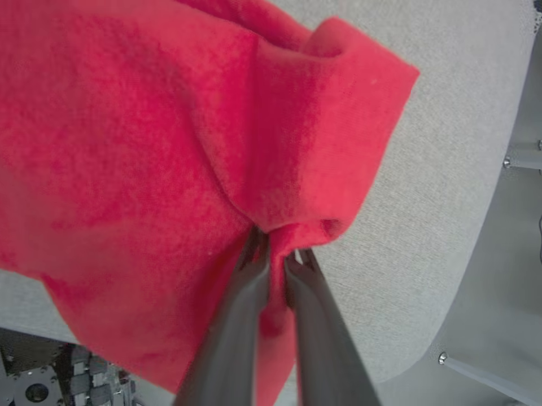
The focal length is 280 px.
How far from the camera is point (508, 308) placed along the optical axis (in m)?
0.922

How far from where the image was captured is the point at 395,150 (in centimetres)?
20.8

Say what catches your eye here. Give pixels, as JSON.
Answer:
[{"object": "garment", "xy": [103, 140]}]

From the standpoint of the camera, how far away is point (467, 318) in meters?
0.857

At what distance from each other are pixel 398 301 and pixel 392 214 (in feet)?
0.258

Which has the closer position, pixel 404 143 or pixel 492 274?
pixel 404 143

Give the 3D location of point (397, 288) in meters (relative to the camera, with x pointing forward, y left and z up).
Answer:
(0.236, -0.108, -0.073)

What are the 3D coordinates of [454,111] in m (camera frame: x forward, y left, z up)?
(0.230, -0.153, 0.076)

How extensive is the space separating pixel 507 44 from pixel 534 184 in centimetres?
97.3

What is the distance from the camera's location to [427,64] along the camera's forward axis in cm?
21.0

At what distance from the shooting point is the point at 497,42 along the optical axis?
0.248 meters

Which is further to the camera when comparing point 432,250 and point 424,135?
point 432,250

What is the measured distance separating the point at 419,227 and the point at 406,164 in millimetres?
58

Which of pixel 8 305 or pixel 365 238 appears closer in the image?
pixel 8 305

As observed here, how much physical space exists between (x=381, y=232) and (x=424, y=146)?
76 millimetres

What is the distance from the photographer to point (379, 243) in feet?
0.726

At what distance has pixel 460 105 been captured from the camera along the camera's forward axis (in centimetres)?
23.2

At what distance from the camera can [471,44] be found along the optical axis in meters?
0.231
